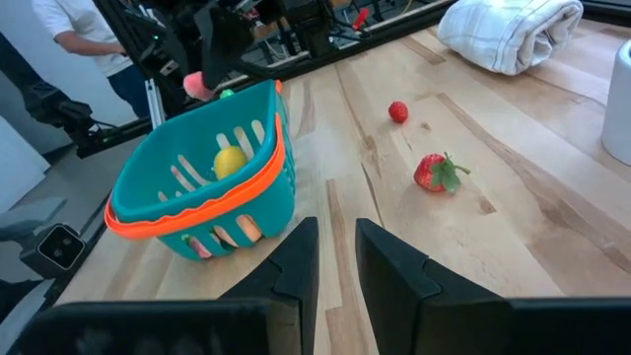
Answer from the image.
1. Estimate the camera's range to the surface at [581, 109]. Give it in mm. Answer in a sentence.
The surface at [581, 109] appears at a camera distance of 311 mm.
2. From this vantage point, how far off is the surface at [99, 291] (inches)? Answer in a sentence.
The surface at [99, 291] lies at roughly 13.5 in from the camera.
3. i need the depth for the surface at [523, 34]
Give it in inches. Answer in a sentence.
In camera coordinates, the surface at [523, 34] has a depth of 14.1 in.
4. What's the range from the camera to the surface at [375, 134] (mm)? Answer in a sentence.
The camera sees the surface at [375, 134] at a depth of 403 mm.
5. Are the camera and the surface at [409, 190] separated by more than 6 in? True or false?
True.
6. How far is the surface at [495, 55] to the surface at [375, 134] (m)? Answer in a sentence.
The vector from the surface at [495, 55] to the surface at [375, 134] has a length of 0.177 m.
